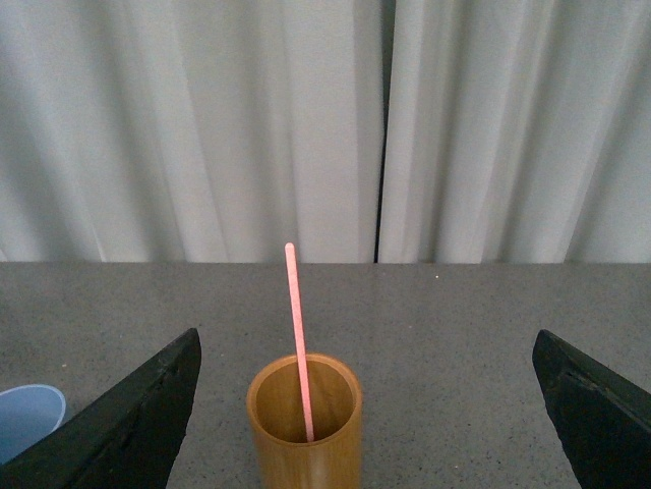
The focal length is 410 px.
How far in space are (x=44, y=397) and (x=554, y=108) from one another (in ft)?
2.220

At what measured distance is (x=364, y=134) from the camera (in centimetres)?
56.6

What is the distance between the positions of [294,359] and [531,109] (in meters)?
0.499

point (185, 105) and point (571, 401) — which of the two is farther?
point (185, 105)

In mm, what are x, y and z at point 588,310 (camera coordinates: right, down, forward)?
(366, 84, 560)

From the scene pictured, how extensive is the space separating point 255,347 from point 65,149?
16.11 inches

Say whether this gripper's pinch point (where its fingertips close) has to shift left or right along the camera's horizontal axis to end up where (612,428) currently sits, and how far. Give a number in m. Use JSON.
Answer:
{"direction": "right", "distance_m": 0.046}

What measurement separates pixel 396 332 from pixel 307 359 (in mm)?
240

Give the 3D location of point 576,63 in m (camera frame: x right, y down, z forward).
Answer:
(0.328, -0.244, 0.526)

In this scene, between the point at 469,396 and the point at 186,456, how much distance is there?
0.962 feet

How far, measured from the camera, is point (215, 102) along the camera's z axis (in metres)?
0.549

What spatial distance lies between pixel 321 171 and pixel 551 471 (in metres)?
0.442

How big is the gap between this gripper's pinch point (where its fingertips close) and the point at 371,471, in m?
0.319

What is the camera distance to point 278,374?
0.306 metres

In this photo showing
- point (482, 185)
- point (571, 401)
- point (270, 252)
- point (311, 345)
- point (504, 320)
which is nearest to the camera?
point (571, 401)

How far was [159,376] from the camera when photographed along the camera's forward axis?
0.261 ft

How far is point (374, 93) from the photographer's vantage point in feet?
1.793

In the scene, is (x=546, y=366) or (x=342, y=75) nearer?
(x=546, y=366)

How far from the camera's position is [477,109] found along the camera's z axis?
1.818ft

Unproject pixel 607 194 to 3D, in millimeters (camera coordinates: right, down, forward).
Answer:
(440, -87, 627)

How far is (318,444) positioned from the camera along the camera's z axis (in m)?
0.249

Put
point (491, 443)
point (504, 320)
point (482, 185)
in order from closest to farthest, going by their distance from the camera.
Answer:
point (491, 443) → point (504, 320) → point (482, 185)

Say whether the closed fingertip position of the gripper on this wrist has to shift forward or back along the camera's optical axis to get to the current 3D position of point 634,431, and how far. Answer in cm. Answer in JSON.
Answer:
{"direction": "back", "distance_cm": 2.9}

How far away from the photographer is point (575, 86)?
53.8 cm

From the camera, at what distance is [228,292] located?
606mm

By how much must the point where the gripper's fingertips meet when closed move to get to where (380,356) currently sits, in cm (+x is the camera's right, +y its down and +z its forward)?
(5.8, 10.6, 38.9)

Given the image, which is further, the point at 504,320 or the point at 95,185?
the point at 95,185
